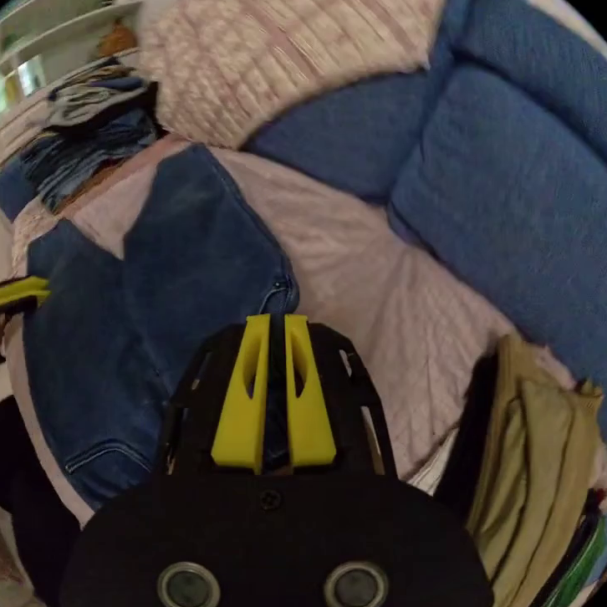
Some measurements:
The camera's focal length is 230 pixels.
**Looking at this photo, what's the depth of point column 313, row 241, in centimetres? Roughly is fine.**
The estimated depth of point column 313, row 241 from the camera is 57 cm.

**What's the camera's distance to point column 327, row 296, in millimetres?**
The range from the camera to point column 327, row 296 is 498 mm.

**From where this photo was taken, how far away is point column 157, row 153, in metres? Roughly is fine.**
In camera coordinates, point column 157, row 153 has a depth of 0.81 m.

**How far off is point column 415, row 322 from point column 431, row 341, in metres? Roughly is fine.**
The vector from point column 431, row 341 to point column 415, row 322 has a length of 0.05 m.

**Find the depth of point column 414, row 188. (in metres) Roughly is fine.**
The distance between the lens and point column 414, row 188 is 0.51 m.

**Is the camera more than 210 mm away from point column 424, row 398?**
Yes.

